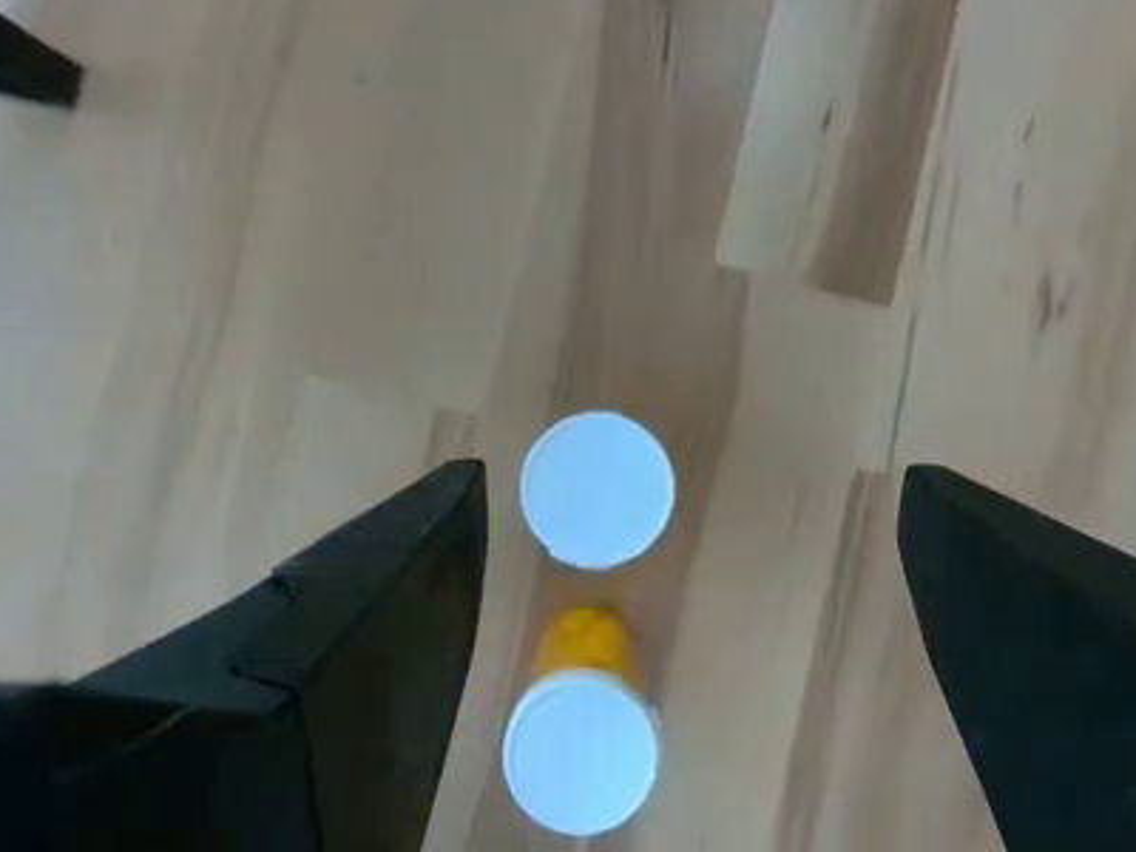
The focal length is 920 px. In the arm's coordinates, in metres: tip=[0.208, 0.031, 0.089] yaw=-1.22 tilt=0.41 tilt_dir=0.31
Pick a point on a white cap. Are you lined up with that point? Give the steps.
White cap: at (600, 487)
Spot straight below the gripper: (686, 479)
Gap right in the image: about -0.014 m
Gap up in the image: about -0.001 m
Image right, in the arm's axes = (cos(yaw), sin(yaw)) = (cos(-1.22), sin(-1.22)) = (0.344, -0.939)
Image up, in the arm's axes = (-sin(yaw), cos(yaw)) = (0.939, 0.344)
Move = gap right * image right + gap up * image up = -0.014 * (0.344, -0.939) + (-0.001) * (0.939, 0.344) = (-0.006, 0.013) m
New position = tip + move = (0.208, 0.031) + (-0.006, 0.013) = (0.202, 0.044) m
Length of the move = sqrt((-0.006)^2 + 0.013^2) = 0.014 m
Lined up (within 0.02 m)? 0.014 < 0.02, so yes
